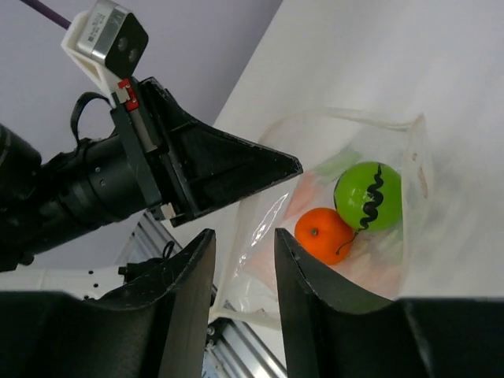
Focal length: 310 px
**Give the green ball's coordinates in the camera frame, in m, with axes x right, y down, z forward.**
[0.127, 0.012, 0.336]

